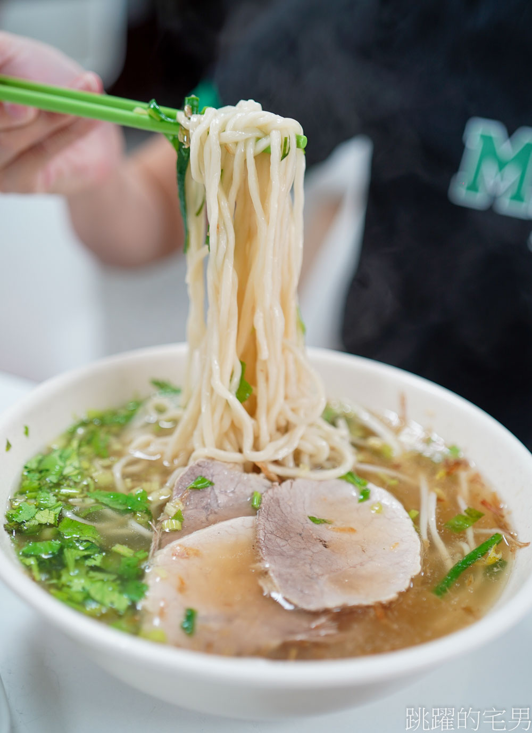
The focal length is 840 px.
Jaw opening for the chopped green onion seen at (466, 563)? 4 mm
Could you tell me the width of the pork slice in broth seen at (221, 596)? 48 mm
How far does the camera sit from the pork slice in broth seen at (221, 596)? 285 mm
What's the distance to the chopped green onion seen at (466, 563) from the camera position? 310 mm
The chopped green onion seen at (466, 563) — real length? 33 mm
